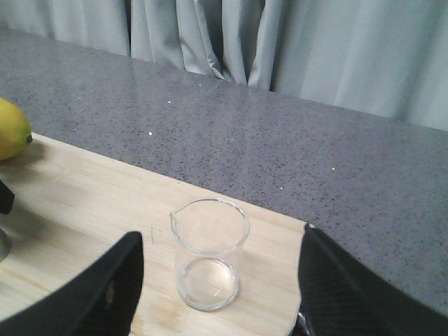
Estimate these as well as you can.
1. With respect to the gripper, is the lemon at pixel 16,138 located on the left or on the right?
Left!
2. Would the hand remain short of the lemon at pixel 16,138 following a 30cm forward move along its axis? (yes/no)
No.
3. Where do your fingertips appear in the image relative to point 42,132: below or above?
Below.
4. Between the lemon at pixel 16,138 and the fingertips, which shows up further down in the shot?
The fingertips.
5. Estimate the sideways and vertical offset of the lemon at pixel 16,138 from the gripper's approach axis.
Left: 19.7cm, then down: 2.5cm.
